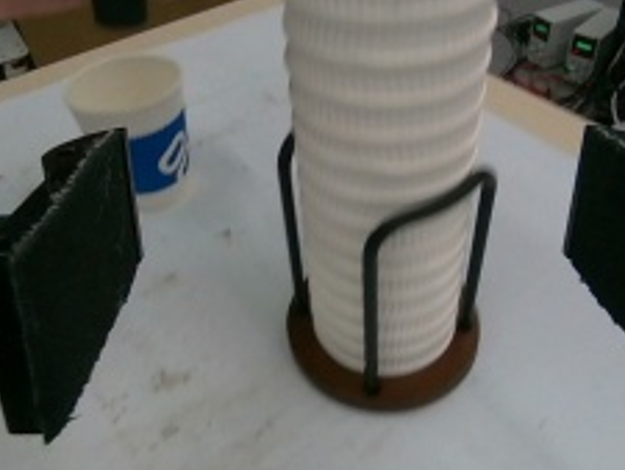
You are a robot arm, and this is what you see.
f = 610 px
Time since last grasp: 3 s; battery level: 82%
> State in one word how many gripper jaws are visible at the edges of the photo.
Two
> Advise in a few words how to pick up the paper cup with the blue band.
Grip its sides gently.
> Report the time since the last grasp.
The time since the last grasp is 3 s.
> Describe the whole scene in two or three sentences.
A tall white ribbed stack stands in a black wire holder with a round brown base on a pale, slightly stained tabletop. A white cup with a blue band sits behind it to the left, and dark gripper jaws appear at both sides. Some electronic equipment and cables are visible in the background at the upper right.
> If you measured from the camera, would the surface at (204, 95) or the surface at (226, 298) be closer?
the surface at (226, 298)
